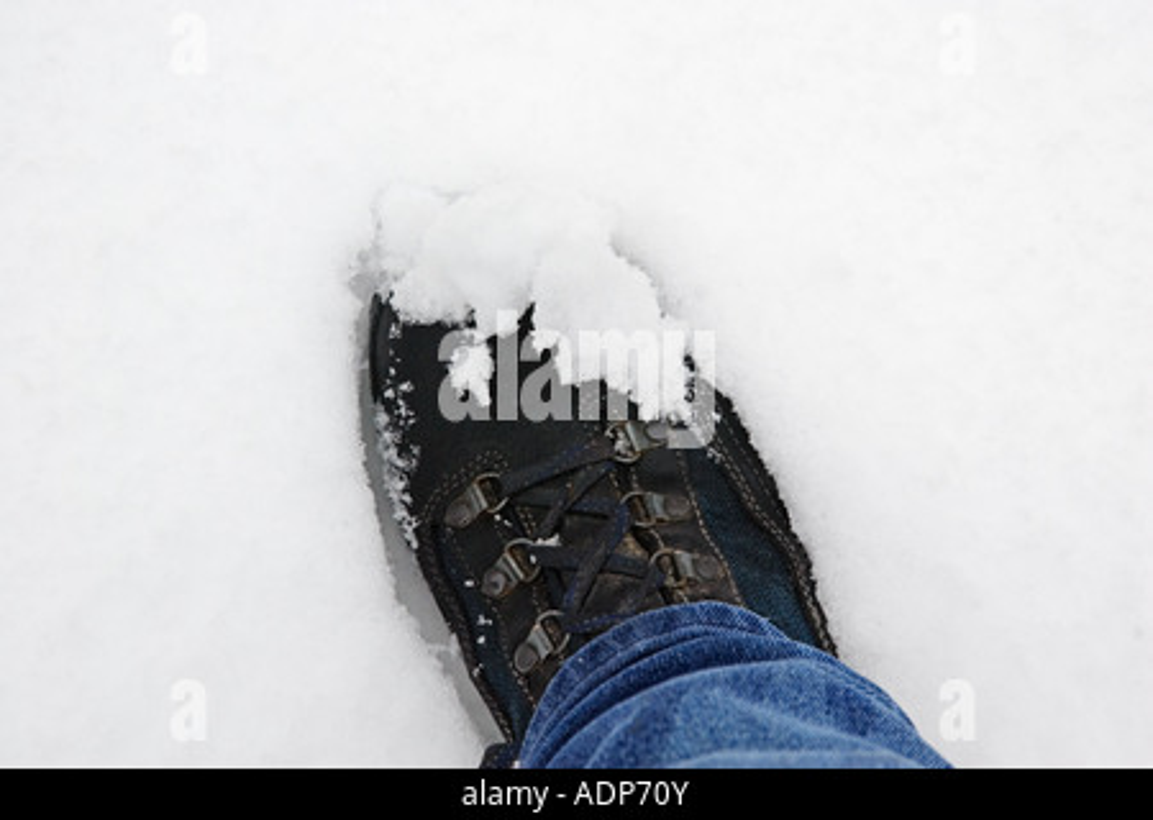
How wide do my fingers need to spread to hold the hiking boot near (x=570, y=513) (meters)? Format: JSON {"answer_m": 0.098}
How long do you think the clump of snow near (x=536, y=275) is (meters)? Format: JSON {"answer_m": 0.099}
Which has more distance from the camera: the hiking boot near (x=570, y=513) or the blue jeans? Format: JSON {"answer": "hiking boot"}
